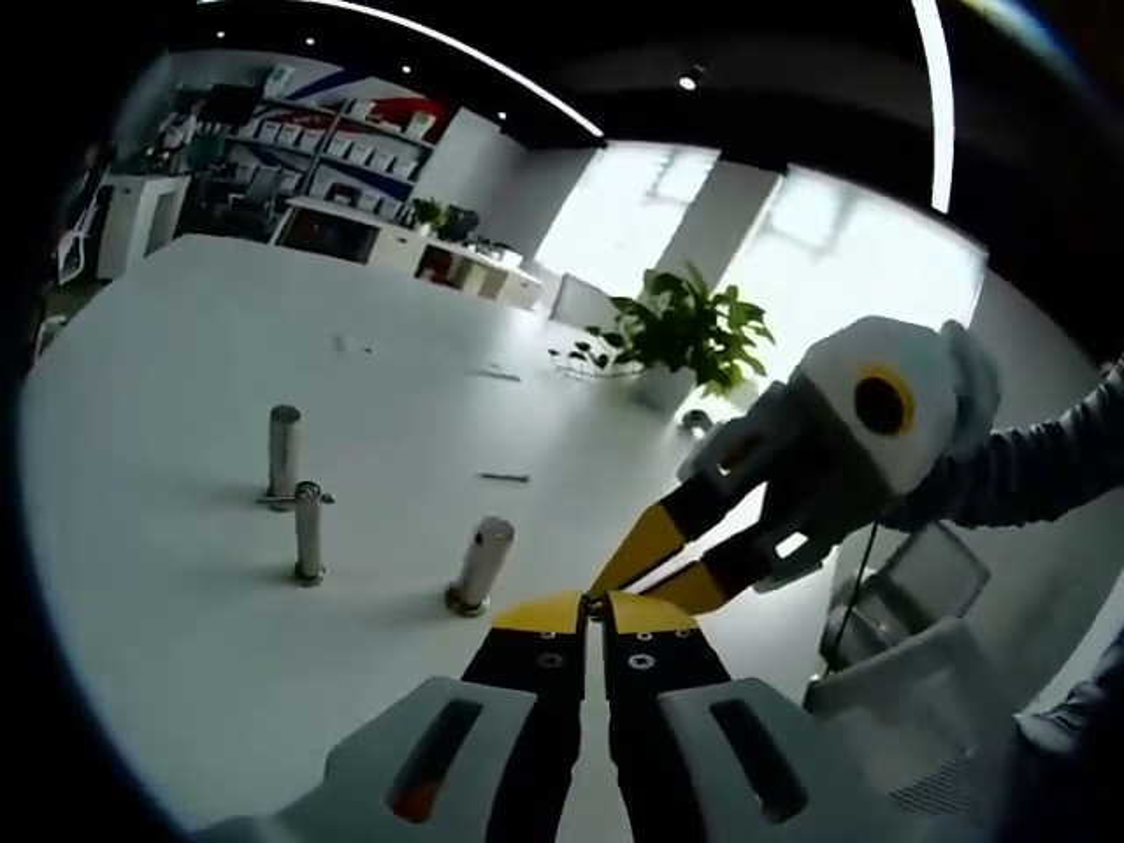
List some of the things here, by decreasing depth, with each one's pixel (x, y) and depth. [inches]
white cabinet: [517, 292], 123.4 in
green potted plant: [429, 213], 101.5 in
white cabinet: [396, 248], 86.9 in
white chair: [578, 304], 68.2 in
green potted plant: [678, 336], 31.9 in
metal cylindrical pin: [492, 540], 7.0 in
metal cylindrical pin: [283, 420], 6.1 in
metal cylindrical pin: [308, 569], 5.7 in

